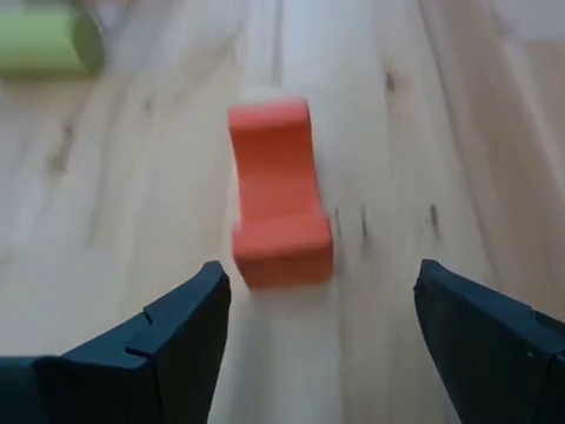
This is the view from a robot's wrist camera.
| required gripper move to reach the lime cylinder | left 140 millimeters, up 73 millimeters and forward 108 millimeters |
| measured fingertip distance to the red arch-shaped block | 39 millimeters |
